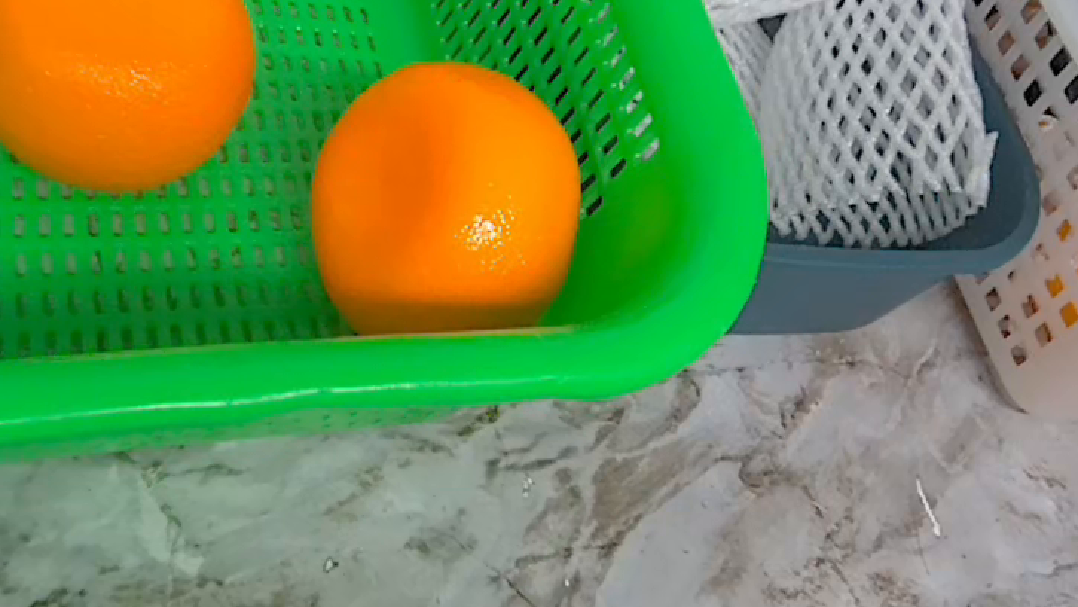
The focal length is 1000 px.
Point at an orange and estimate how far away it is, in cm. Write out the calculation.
Pixel: (443, 191)
Opposite edges: (311, 202), (580, 191)
Span in pixels = sqrt((580 - 311)**2 + (202 - 191)**2) = 269 px
Actual span ~ 6.9 cm
Distance = focal length * actual span / span in pixels = 1000 * 6.9 / 269 = 25.7 cm
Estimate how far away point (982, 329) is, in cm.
36.2
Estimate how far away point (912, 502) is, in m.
0.325
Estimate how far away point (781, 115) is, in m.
0.334
